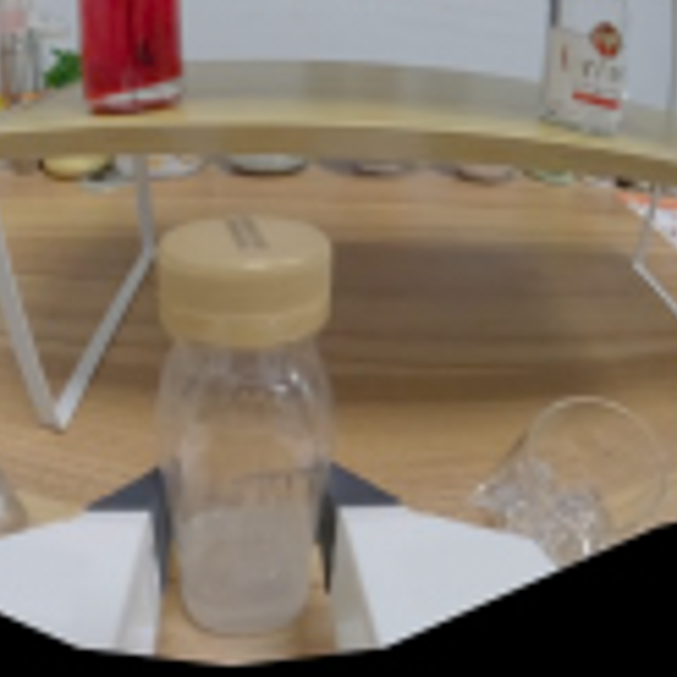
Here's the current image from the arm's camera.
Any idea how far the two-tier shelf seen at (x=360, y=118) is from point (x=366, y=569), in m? 0.131
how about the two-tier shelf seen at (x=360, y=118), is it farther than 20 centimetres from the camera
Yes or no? No
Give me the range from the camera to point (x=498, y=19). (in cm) 161.5
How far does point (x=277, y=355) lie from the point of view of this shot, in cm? 10.3
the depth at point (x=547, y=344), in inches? 12.7
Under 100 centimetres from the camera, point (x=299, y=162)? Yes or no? Yes
